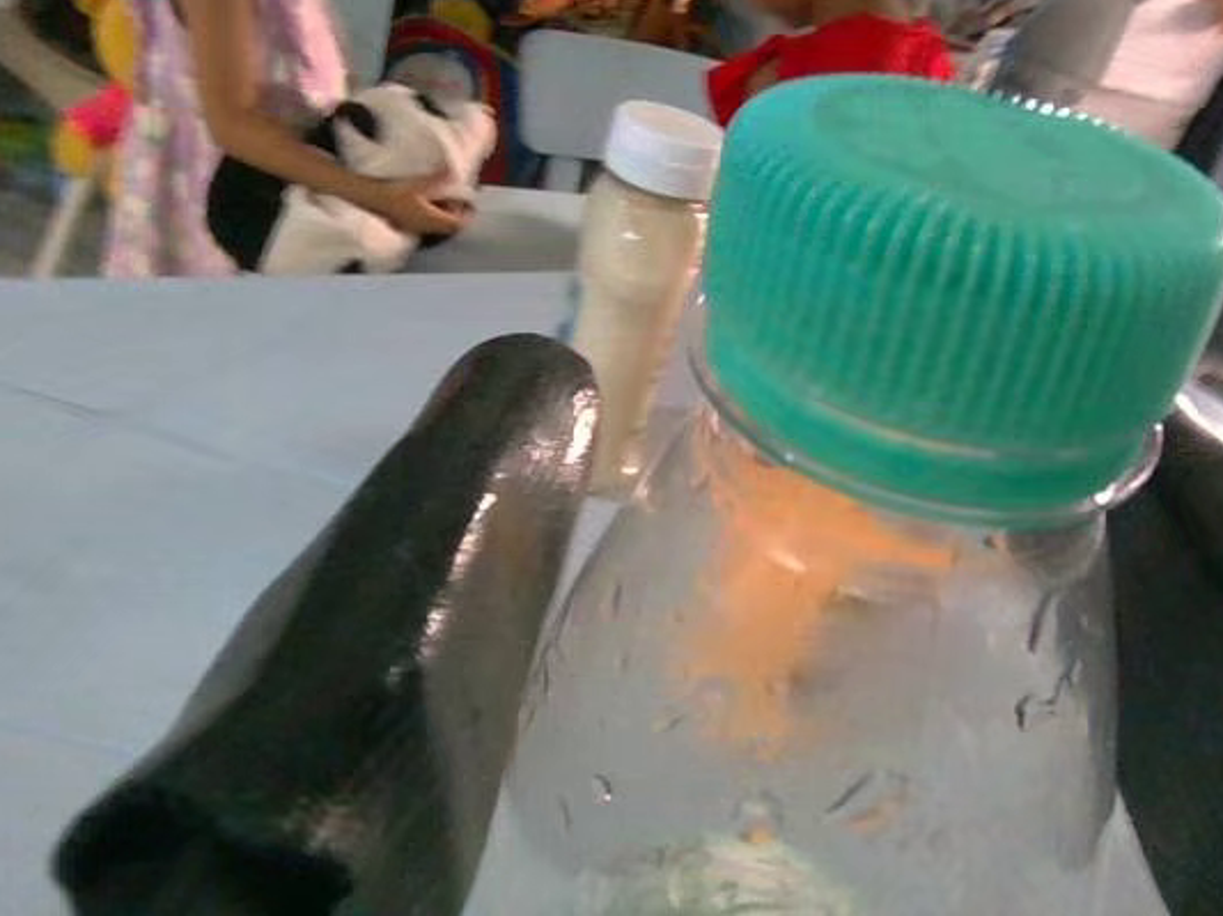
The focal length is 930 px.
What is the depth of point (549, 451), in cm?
7.9
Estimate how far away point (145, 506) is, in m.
0.28
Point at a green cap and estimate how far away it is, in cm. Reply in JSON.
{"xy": [967, 285], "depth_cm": 5.5}
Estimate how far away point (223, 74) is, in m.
0.87
